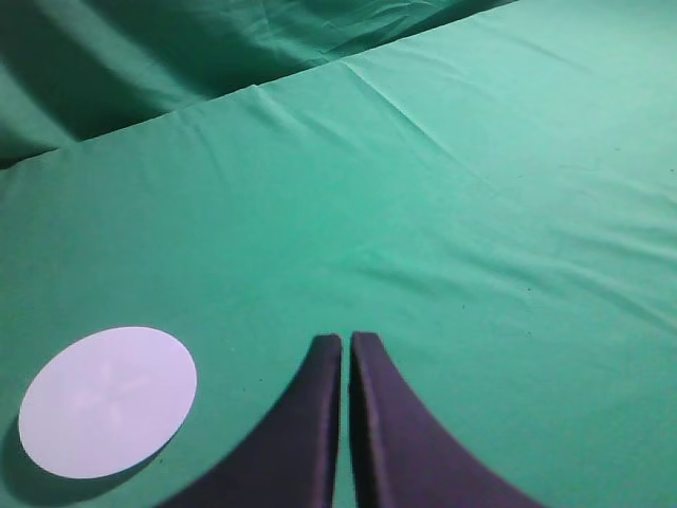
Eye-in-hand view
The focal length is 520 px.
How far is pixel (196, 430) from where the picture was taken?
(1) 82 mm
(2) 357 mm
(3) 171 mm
2
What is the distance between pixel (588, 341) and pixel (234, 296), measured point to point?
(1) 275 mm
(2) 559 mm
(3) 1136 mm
1
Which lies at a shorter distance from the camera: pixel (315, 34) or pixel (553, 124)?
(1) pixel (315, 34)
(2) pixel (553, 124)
2
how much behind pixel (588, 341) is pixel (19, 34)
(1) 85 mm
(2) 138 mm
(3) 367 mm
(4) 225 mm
4
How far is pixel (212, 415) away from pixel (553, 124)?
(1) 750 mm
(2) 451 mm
2
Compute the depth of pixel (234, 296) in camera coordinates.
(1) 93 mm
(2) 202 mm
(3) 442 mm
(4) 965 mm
3
